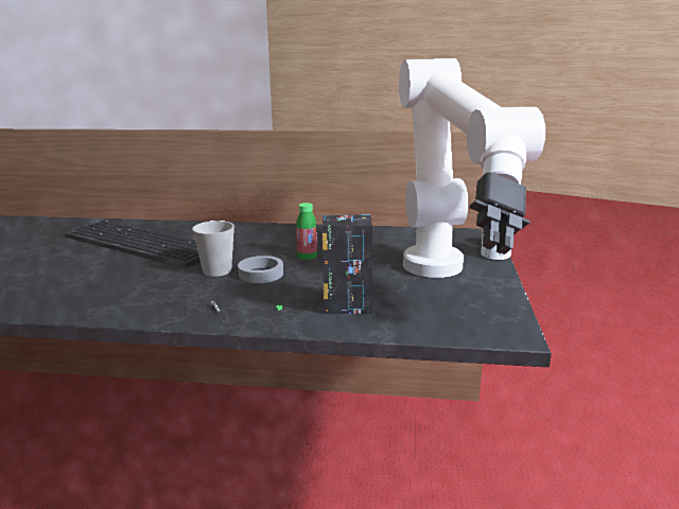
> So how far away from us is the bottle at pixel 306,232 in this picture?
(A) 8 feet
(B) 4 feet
(B)
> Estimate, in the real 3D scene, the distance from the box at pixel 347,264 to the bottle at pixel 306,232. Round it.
1 foot.
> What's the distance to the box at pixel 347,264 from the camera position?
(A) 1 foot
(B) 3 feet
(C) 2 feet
(B)
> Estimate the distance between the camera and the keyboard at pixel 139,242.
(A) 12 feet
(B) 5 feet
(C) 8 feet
(B)
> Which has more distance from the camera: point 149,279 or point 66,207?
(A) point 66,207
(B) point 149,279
(A)
